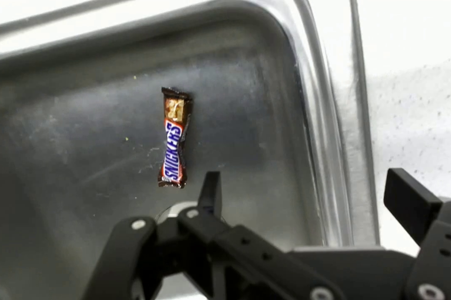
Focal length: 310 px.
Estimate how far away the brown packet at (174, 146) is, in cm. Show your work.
Actual span ≈ 12.2 cm
Opposite edges: (173, 186), (177, 91)
Span in pixels = √((177 - 173)² + (186 - 91)²) = 95 px
Distance from the camera = focal length × actual span / span in pixels = 310 × 12.2 / 95 = 39.8 cm
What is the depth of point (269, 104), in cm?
38.1
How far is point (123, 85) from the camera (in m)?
0.374
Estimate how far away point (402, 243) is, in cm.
30.5
